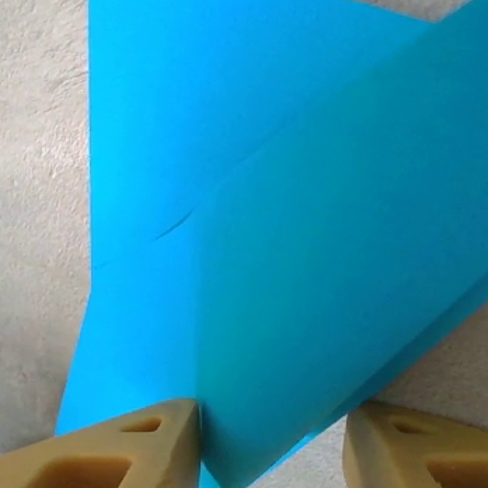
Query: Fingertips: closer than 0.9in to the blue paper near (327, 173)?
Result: No
